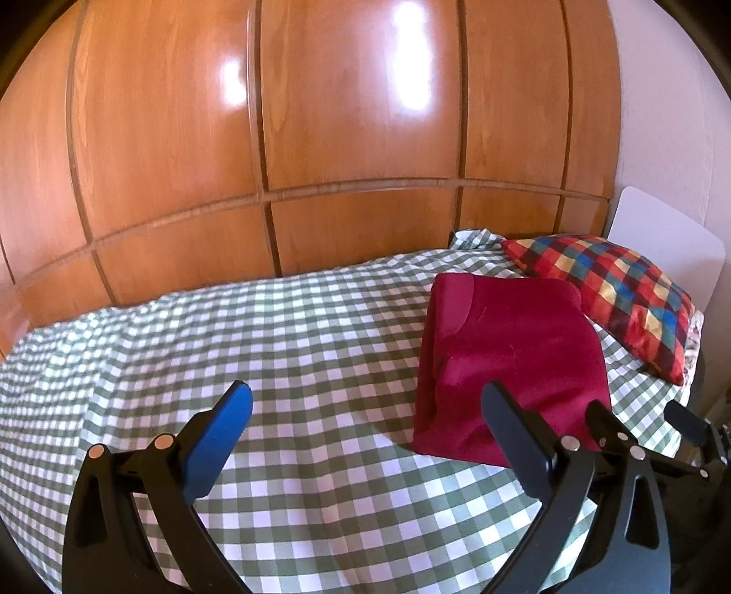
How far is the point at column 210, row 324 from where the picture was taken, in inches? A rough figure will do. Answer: Depth: 14 in.
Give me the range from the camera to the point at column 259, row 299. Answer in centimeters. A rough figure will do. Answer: Approximately 41 cm.
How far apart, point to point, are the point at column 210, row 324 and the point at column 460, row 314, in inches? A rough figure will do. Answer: Roughly 13 in in a straight line.
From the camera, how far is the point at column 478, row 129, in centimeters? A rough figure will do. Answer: About 46 cm from the camera.
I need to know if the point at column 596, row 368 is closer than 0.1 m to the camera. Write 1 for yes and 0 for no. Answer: 0
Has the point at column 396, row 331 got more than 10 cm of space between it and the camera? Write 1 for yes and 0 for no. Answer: 1
